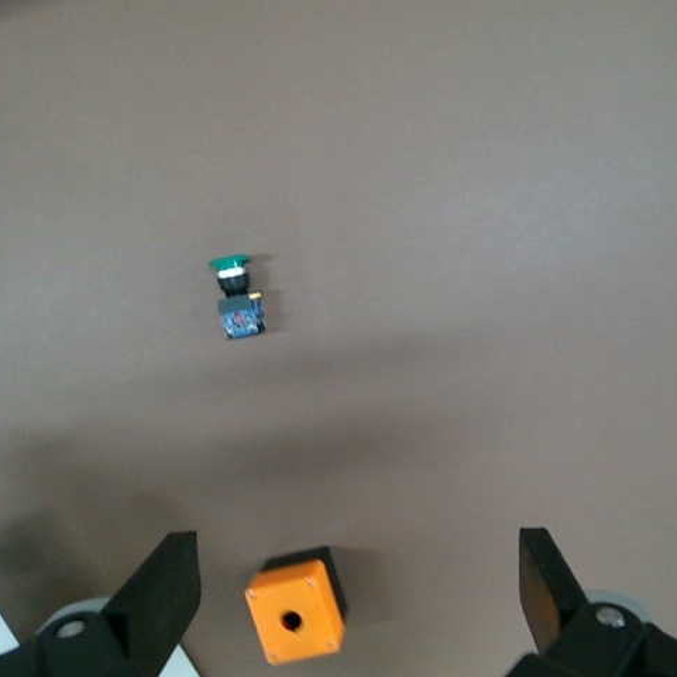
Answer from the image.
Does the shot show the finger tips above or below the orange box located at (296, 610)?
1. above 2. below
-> 1
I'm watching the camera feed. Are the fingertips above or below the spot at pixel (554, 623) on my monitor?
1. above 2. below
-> 1
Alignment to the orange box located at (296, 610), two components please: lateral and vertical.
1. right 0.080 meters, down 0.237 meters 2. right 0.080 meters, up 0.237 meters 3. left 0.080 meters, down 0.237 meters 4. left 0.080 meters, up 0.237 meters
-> 3
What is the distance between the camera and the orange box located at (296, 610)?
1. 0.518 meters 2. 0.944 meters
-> 1
